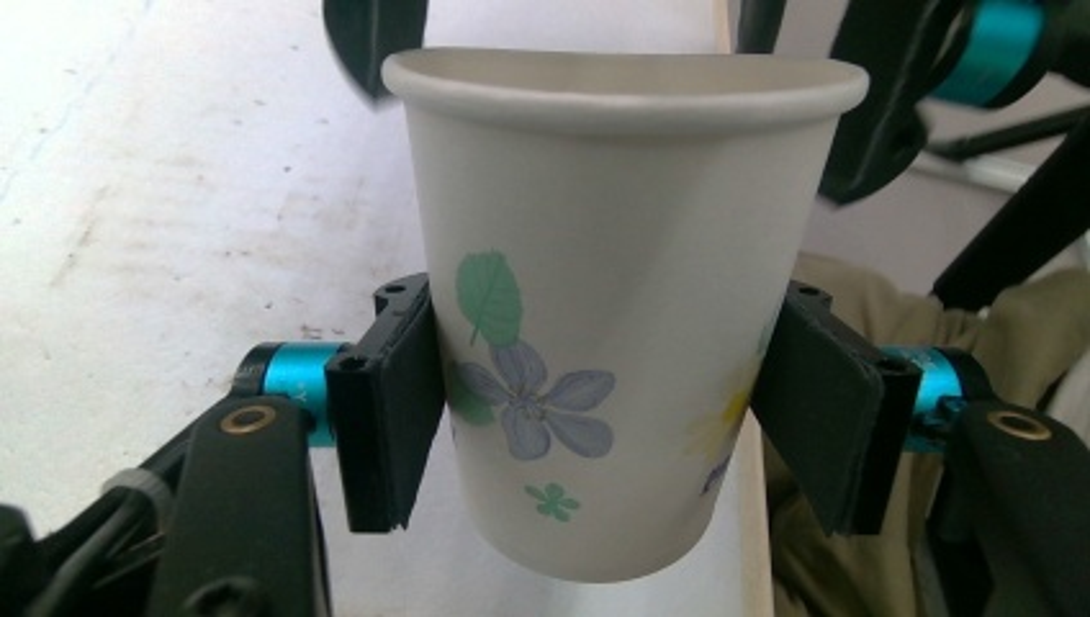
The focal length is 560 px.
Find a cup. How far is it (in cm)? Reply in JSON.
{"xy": [618, 170], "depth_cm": 5.7}
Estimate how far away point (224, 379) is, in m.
0.198
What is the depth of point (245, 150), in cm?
24.8
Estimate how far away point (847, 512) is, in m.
0.069
